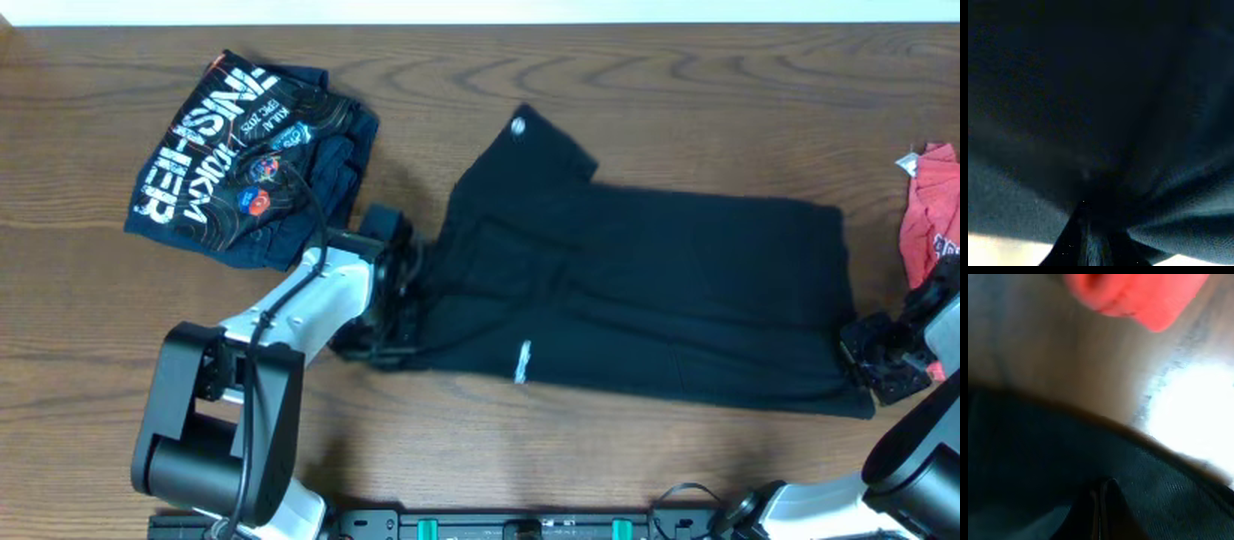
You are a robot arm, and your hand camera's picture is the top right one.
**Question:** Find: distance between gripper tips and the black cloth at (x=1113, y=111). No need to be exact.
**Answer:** That's about 5 cm.

